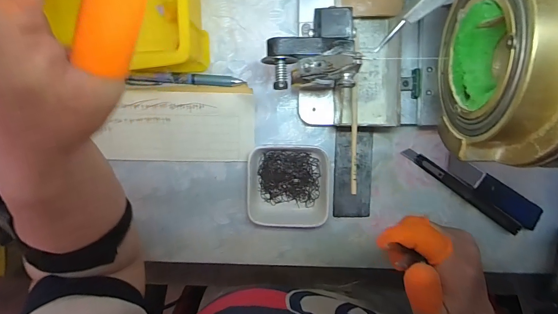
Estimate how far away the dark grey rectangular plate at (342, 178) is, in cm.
33.4
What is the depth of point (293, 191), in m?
0.310
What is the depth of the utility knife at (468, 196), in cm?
32.4
